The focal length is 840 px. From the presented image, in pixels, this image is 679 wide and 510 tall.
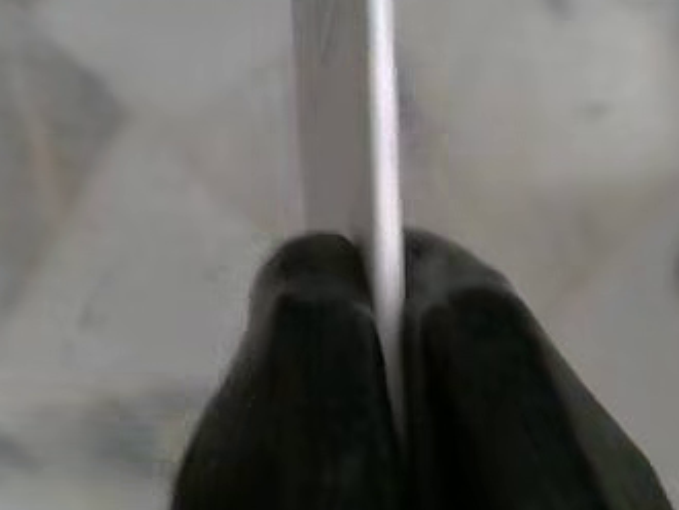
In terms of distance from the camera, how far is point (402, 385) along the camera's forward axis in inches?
2.91

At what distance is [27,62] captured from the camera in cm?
69.3

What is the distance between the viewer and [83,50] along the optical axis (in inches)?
27.53

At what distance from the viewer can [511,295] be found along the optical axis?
2.91 inches

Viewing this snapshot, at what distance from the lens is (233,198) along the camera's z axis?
69.4 cm

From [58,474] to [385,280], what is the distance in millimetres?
639

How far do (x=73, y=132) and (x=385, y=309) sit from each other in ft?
2.165

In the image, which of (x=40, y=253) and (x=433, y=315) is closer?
(x=433, y=315)

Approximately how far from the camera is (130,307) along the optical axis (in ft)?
2.207

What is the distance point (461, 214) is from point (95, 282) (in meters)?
0.316

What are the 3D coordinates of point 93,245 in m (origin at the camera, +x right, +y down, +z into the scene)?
(-0.205, -0.008, 0.675)

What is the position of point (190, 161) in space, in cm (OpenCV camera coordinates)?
(-12.7, -8.0, 69.3)

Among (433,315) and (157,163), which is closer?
(433,315)

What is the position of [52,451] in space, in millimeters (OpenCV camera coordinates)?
(-230, 157, 650)

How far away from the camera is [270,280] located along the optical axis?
0.251 ft

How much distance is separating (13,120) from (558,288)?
0.498 meters

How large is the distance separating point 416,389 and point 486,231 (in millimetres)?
676

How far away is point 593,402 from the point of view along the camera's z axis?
6.8cm

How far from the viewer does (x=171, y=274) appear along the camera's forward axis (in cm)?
68.0

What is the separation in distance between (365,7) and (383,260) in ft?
0.082

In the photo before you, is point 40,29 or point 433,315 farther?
point 40,29
